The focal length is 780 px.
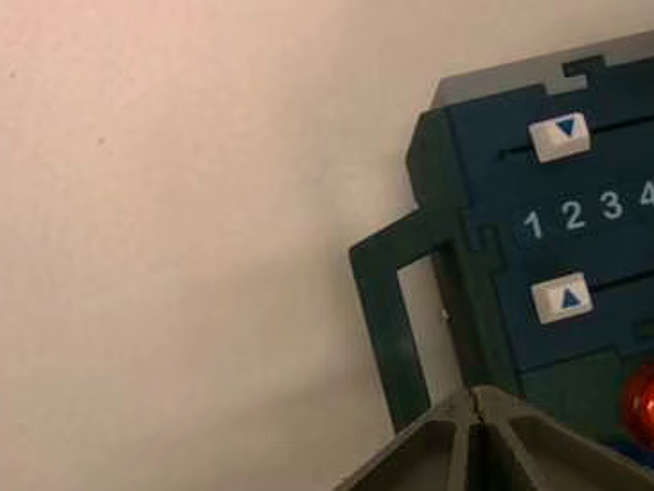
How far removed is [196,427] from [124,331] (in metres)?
0.054

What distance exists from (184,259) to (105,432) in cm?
8.4

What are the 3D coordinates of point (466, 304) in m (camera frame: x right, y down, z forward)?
(0.051, 0.022, 0.280)

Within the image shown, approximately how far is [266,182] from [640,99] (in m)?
0.169

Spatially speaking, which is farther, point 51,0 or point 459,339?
point 51,0

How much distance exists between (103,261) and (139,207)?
0.095 ft

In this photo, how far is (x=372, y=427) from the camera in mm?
353

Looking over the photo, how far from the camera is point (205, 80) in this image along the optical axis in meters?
0.372

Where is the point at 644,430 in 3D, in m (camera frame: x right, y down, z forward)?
(0.112, 0.065, 0.261)

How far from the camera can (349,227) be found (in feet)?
1.190

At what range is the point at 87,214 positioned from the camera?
36.6cm

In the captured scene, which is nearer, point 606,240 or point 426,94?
point 606,240

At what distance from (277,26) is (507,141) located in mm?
145

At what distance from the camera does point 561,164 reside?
27.6 cm

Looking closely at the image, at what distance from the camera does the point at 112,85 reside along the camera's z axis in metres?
0.372

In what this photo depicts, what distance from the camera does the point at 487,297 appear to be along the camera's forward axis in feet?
0.894

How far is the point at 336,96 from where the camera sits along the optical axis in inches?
14.54

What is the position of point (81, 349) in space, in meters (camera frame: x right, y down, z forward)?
(-0.108, 0.047, 0.360)

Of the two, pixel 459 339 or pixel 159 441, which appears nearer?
pixel 459 339

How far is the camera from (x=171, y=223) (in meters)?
0.365

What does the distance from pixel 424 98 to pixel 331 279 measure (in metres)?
0.097
